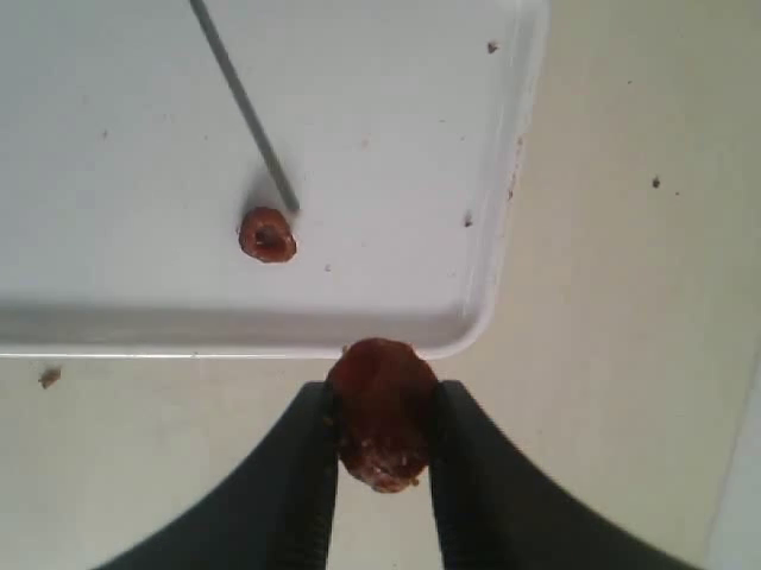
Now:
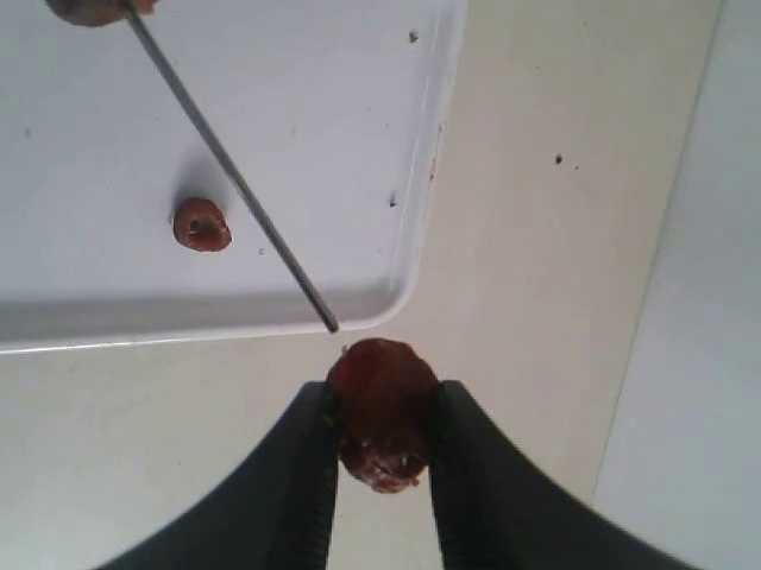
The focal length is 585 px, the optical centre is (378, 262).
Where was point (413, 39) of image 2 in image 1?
[491, 50]
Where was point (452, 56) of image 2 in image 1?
[533, 66]
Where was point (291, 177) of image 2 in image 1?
[361, 190]
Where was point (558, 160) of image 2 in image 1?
[654, 183]
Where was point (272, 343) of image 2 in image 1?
hidden
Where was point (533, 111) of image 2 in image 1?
[625, 127]
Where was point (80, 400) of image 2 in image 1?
[140, 413]
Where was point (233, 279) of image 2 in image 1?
[298, 295]
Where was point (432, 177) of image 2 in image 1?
[511, 195]
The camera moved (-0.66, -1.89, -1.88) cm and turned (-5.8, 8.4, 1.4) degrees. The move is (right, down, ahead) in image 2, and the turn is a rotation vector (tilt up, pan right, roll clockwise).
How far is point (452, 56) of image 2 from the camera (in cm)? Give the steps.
In image 1: (533, 66)
Lens distortion: small
Without the rotation = (533, 66) rotated by (5.8, -8.4, -1.4) degrees = (443, 1)
Disparity in y = 1 - 56 = -55 px
Pixels from centre = 1 - 262 = -261 px
Depth = (focal length * move down - pixels from centre * move ahead) / disparity = (585 * (-1.89) - (-261) * (-1.88)) / (-55) = (-1105.65 - 490.68) / (-55) = -1596.33 / (-55) = 29.0 cm
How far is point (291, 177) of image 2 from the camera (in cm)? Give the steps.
In image 1: (361, 190)
Lens distortion: small
Without the rotation = (361, 190) rotated by (5.8, -8.4, -1.4) degrees = (270, 129)
Disparity in y = 129 - 177 = -48 px
Pixels from centre = 129 - 262 = -133 px
Depth = (focal length * move down - pixels from centre * move ahead) / disparity = (585 * (-1.89) - (-133) * (-1.88)) / (-48) = (-1105.65 - 250.04) / (-48) = -1355.69 / (-48) = 28.2 cm
